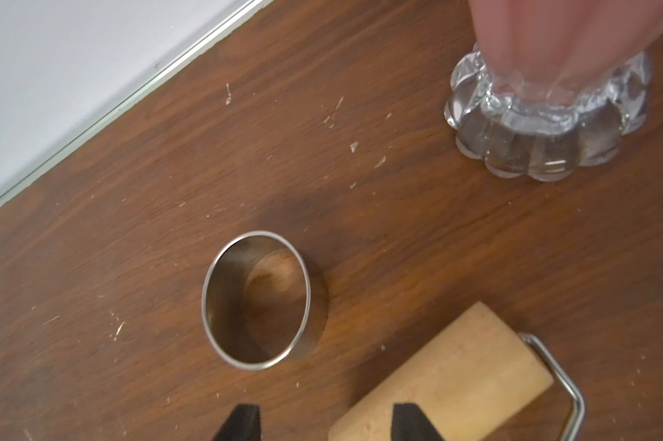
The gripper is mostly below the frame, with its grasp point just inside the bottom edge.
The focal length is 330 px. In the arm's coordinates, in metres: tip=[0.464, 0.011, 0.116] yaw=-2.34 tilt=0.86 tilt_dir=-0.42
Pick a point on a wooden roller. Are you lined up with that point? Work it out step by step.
Wooden roller: pixel (450, 385)
Where the gripper would land if lowered vertically: (363, 401)
Gap right in the image ≈ 0.038 m
Gap up in the image ≈ 0.008 m
Image right, in the arm's axes = (cos(yaw), sin(yaw)) = (cos(-2.34), sin(-2.34)) = (-0.696, -0.718)
Image up, in the arm's axes = (-sin(yaw), cos(yaw)) = (0.718, -0.696)
Move = gap right × image right + gap up × image up = 0.038 × (-0.696, -0.718) + 0.008 × (0.718, -0.696) = (-0.021, -0.033) m
New position = tip + move = (0.464, 0.011) + (-0.021, -0.033) = (0.443, -0.022) m
Distance to move = √((-0.021)² + (-0.033)²) = 0.039 m
Lined up (within 0.02 m)? 0.039 ≥ 0.02, so no
